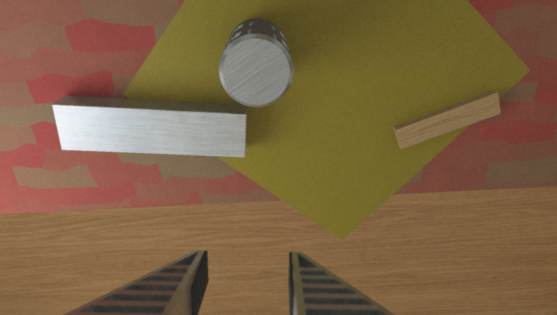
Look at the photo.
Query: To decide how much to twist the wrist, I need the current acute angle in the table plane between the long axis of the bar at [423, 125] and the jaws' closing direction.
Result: 23 deg
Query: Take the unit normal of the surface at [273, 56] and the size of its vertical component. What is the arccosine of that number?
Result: 0 deg
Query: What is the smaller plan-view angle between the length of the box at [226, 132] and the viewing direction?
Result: 82 deg
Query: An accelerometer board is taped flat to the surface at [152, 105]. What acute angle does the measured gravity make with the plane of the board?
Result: 1 deg
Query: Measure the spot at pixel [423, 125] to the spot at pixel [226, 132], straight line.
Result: 26 centimeters
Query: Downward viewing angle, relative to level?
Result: 62 deg
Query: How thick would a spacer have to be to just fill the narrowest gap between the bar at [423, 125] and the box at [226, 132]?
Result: 20 centimeters
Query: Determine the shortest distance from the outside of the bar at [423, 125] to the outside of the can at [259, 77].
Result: 18 centimeters
